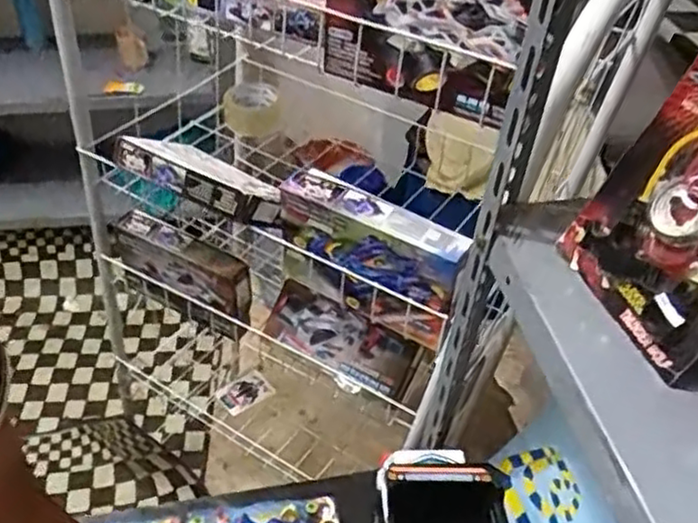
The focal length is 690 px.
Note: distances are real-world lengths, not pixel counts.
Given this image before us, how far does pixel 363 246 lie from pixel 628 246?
0.331m

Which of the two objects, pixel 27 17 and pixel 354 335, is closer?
pixel 354 335

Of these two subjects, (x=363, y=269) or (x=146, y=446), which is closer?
(x=363, y=269)

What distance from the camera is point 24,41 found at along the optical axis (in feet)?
6.468

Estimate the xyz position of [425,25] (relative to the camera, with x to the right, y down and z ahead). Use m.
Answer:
(0.070, -0.216, 0.643)

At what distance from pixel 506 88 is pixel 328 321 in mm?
514

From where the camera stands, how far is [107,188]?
105.7cm

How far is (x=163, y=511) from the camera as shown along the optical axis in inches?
31.00

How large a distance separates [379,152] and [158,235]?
120.5 centimetres

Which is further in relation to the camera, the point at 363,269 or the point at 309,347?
the point at 309,347

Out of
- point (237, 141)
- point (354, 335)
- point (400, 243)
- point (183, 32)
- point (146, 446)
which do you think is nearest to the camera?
point (400, 243)

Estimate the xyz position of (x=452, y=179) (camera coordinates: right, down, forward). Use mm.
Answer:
(280, -221, 1890)

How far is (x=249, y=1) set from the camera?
0.777m

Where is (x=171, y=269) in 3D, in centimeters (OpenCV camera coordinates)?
(-27.8, 1.2, 107.7)

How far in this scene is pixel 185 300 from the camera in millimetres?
1105

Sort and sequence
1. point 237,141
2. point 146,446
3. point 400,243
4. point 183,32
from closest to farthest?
point 400,243 → point 237,141 → point 146,446 → point 183,32

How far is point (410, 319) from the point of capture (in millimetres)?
809

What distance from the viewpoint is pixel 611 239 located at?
53.8 cm

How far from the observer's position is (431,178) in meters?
1.975

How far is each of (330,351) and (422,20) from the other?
0.532 m

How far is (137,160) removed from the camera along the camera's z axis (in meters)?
0.936

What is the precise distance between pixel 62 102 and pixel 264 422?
1.090 m

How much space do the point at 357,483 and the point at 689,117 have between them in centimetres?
56.8
